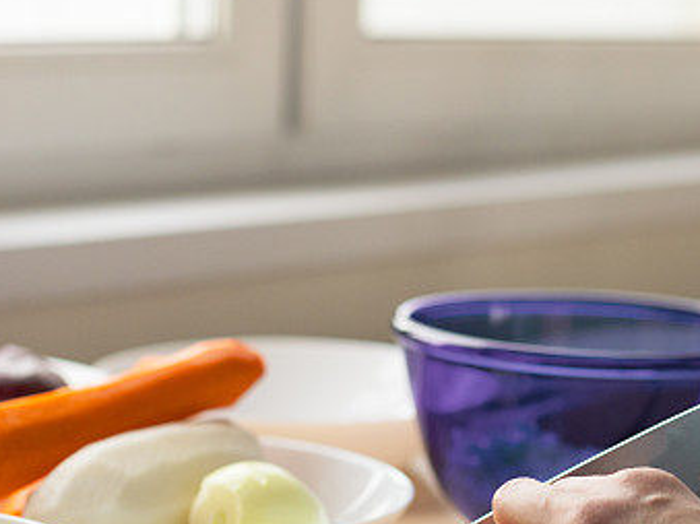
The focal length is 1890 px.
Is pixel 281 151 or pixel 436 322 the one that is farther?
pixel 281 151

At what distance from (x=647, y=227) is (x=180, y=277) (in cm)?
63

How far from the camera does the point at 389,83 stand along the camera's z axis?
5.97ft

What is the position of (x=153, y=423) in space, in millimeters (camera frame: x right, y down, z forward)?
(-103, 85, 990)

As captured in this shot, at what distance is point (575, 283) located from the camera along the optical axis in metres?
1.85

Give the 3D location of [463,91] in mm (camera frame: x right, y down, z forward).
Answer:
(115, -172, 1908)

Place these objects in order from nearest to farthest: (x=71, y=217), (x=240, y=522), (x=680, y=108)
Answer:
1. (x=240, y=522)
2. (x=71, y=217)
3. (x=680, y=108)

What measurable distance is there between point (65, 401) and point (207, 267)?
0.50m

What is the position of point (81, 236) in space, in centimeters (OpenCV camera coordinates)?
(-20, -2, 138)

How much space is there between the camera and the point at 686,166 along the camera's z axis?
2.06 m

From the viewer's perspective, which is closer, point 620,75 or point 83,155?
point 83,155

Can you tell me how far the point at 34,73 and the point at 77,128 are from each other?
0.06 m

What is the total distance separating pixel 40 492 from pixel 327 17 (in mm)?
898

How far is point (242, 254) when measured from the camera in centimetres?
149

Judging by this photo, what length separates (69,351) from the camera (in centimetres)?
140

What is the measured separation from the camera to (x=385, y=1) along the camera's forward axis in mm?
1866

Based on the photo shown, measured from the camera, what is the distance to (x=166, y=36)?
166 centimetres

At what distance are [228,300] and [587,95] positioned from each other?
27.1 inches

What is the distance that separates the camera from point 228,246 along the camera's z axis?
147cm

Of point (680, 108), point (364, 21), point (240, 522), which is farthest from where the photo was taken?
point (680, 108)

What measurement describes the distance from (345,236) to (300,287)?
58 mm

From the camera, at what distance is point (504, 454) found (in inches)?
39.6
